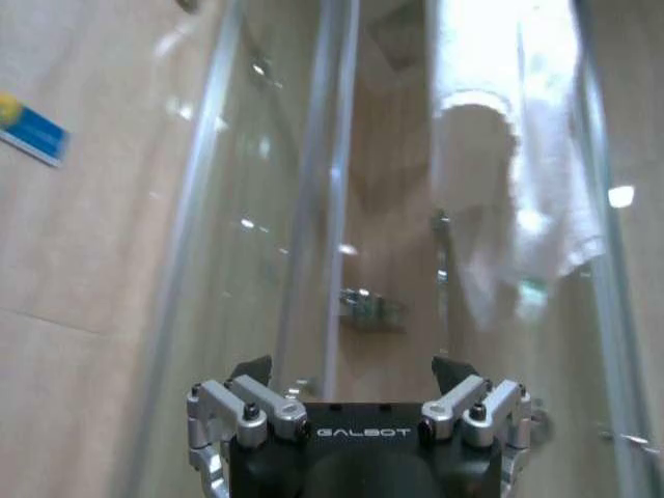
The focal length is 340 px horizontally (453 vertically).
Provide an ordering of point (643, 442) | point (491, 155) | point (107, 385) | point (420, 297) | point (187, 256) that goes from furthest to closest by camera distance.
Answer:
point (420, 297) → point (187, 256) → point (107, 385) → point (643, 442) → point (491, 155)

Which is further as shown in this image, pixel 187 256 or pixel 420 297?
pixel 420 297

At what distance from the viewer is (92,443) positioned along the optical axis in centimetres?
63.7

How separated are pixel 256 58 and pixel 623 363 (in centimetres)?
105.6

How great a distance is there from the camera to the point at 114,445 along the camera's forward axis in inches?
26.13

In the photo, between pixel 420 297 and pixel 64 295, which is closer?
pixel 64 295

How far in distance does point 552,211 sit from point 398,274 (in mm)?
972

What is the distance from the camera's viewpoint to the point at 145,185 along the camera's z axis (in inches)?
30.33

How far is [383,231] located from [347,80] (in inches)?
34.58

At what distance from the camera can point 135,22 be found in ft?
2.578

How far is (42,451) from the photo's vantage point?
579 millimetres

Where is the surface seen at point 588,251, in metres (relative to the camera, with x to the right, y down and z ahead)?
(0.331, -0.002, 0.437)

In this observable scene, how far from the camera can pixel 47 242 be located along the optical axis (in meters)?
0.615

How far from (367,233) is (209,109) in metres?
0.819

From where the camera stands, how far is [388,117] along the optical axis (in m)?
1.623

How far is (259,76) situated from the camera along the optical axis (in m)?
1.032

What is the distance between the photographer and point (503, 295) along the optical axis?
449 mm

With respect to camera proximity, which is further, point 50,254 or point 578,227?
point 50,254

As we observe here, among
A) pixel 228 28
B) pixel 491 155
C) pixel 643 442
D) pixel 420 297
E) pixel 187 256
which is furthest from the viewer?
pixel 420 297

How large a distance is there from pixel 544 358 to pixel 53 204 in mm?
1256

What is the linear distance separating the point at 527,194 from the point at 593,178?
409 millimetres

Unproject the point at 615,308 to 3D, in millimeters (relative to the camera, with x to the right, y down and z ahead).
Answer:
(511, 75, 608)

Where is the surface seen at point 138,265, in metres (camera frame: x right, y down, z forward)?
(-0.434, 0.018, 0.740)
